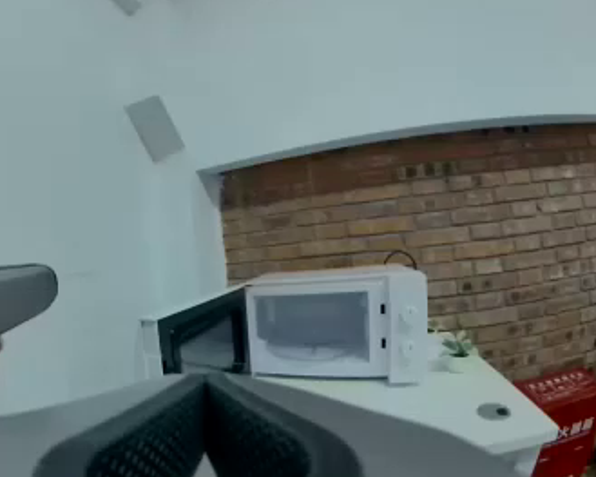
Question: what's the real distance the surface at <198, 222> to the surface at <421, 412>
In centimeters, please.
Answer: 83.0

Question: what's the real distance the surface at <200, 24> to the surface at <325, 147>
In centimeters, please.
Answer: 78.3

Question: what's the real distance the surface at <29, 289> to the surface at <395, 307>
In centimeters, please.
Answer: 62.8

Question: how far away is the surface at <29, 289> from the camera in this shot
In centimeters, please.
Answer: 10.6

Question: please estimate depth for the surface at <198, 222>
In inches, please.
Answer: 36.0

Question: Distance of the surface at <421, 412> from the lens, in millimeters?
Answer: 487

